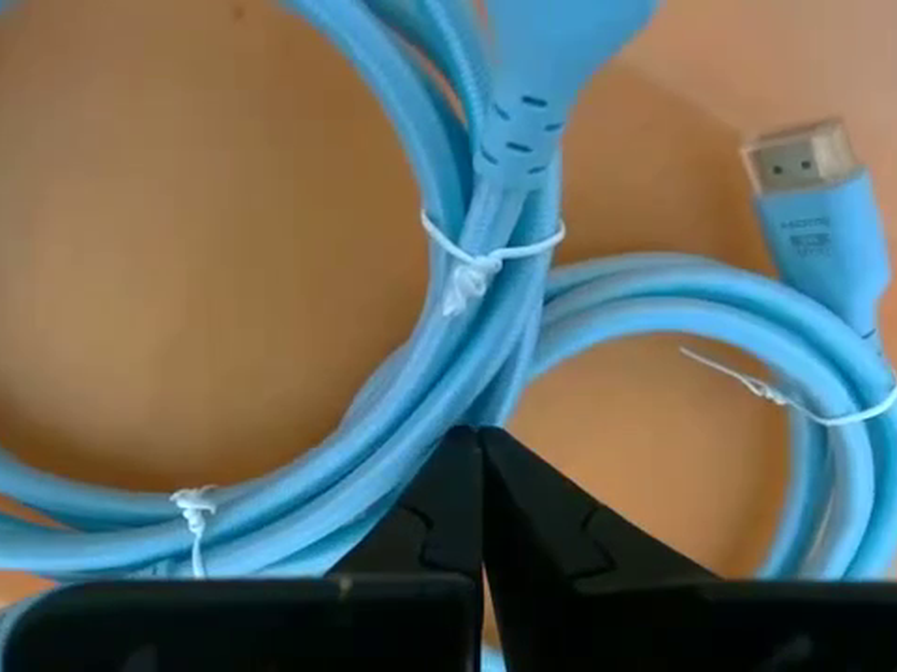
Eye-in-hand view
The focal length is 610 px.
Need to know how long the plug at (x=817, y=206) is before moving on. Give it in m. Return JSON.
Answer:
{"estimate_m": 0.040}
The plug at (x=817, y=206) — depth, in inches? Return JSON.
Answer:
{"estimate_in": 4.3}
